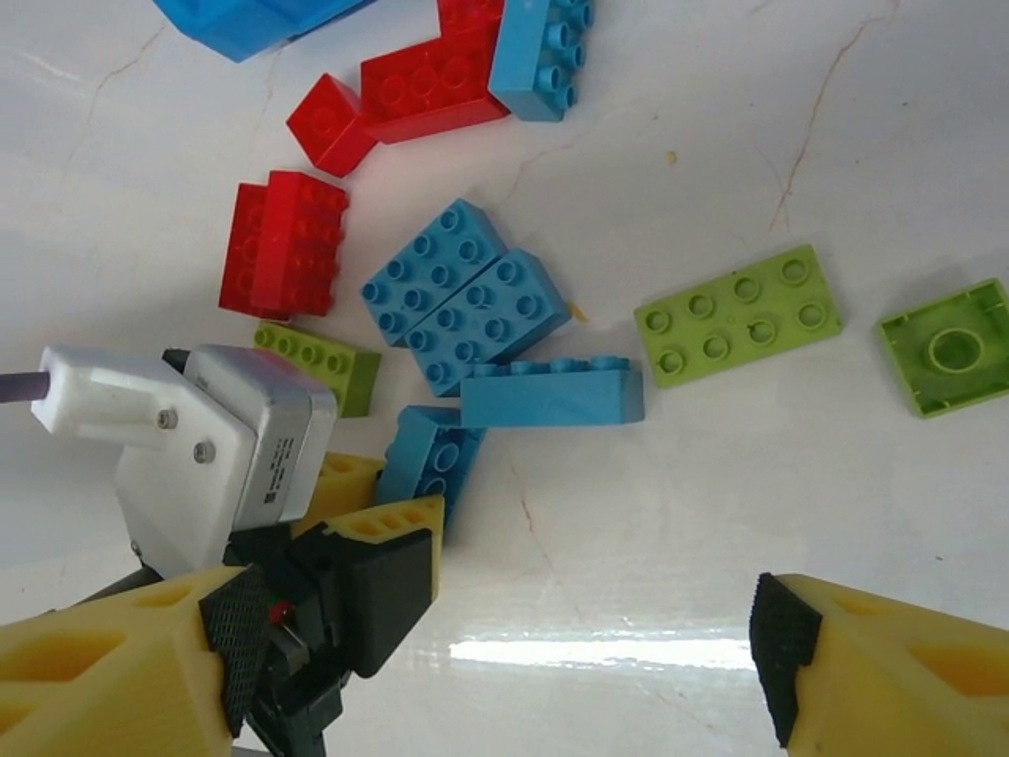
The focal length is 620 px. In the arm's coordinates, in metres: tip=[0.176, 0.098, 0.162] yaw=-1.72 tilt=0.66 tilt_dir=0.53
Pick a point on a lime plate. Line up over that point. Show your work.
Lime plate: pixel (741, 316)
Where the gripper would land: (687, 480)
Error right in the image: about 0.021 m
Error up in the image: about 0.059 m
Image right, in the arm's axes = (cos(yaw), sin(yaw)) = (cos(-1.72), sin(-1.72)) = (-0.149, -0.989)
Image up, in the arm's axes = (-sin(yaw), cos(yaw)) = (0.989, -0.149)
Move = error right * image right + error up * image up = 0.021 * (-0.149, -0.989) + 0.059 * (0.989, -0.149) = (0.055, -0.030) m
New position = tip + move = (0.176, 0.098) + (0.055, -0.030) = (0.231, 0.068) m
Distance to move = sqrt(0.055^2 + (-0.030)^2) = 0.063 m
Lined up before moving (within 0.02 m)? 0.063 >= 0.02, so no
